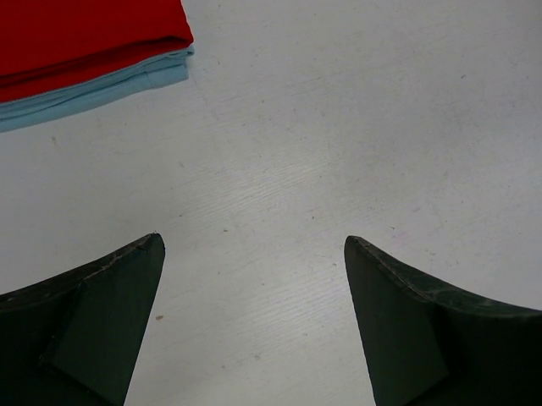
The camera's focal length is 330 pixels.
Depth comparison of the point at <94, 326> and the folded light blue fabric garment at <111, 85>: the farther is the folded light blue fabric garment at <111, 85>.
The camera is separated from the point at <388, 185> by 0.380 m.
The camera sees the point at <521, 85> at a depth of 0.433 m.
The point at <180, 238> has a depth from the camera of 0.333 m.
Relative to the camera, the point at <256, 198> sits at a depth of 0.351 m.
